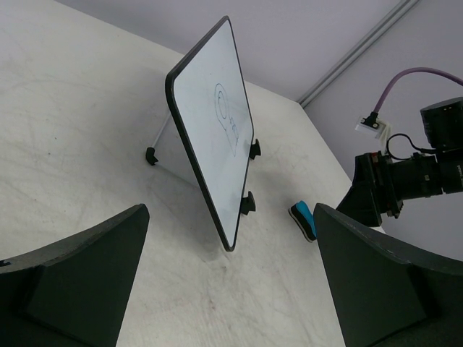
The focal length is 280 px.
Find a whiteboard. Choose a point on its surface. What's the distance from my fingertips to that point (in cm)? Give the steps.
Where the fingertips would meet: at (230, 210), depth ~ 14.9 cm
Whiteboard: at (205, 86), depth ~ 29.7 cm
Ahead = object depth - fingertip depth = 29.7 - 14.9 = 14.8 cm
Right of the fingertips ~ -2.8 cm
Down from the fingertips ~ -11.3 cm
Straight-line distance = sqrt(ahead**2 + right**2 + down**2) = sqrt(14.8**2 + (-2.8)**2 + (-11.3)**2) = 18.8 cm
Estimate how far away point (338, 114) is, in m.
0.928
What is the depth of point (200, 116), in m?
0.273
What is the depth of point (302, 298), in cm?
39.8
